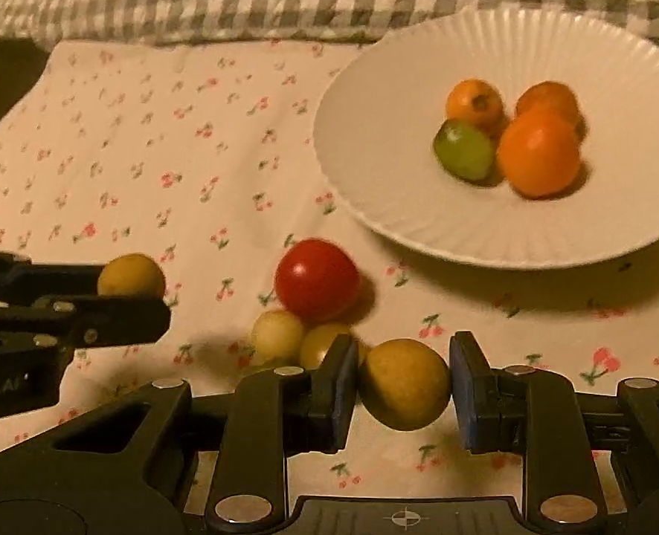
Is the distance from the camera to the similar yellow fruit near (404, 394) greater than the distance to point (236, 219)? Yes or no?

no

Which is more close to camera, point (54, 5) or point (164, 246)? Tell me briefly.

Point (164, 246) is nearer the lens.

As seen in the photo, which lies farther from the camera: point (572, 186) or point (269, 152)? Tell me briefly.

Point (269, 152), by depth.

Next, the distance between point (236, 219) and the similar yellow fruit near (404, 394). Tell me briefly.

Straight line: 200 millimetres.

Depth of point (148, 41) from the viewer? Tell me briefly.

Approximately 476 millimetres.

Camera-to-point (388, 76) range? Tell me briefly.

Roughly 317 millimetres from the viewpoint.

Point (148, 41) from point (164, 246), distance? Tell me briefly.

Around 270 millimetres.

